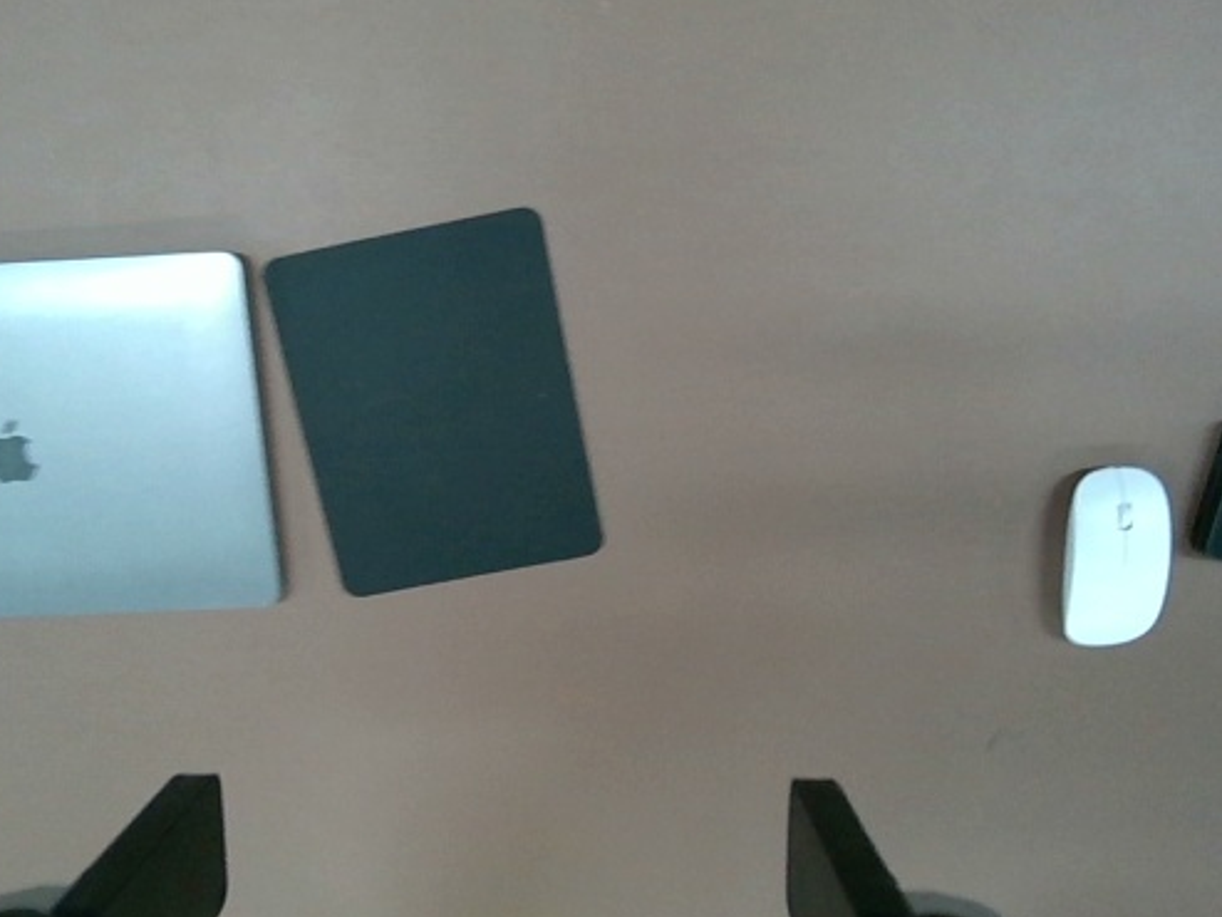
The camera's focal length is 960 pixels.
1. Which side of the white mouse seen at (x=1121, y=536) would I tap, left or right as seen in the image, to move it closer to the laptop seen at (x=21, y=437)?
right
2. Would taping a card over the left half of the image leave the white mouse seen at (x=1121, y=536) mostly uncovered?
yes
